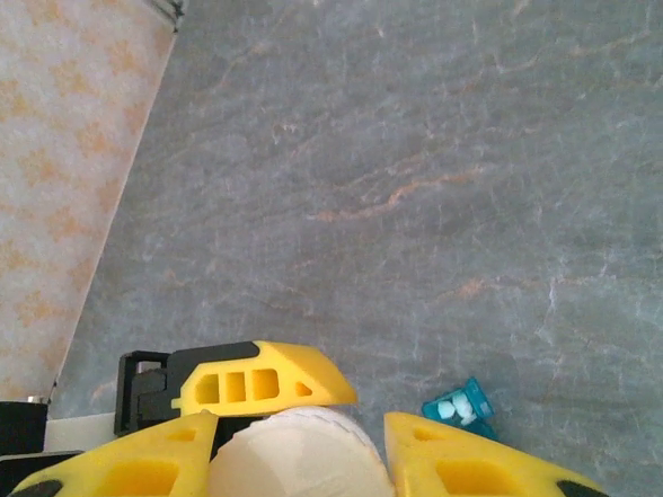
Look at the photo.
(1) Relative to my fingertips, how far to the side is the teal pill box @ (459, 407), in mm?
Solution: 119 mm to the right
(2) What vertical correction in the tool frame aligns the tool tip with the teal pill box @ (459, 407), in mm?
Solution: 176 mm down
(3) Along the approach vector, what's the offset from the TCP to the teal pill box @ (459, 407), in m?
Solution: 0.191 m
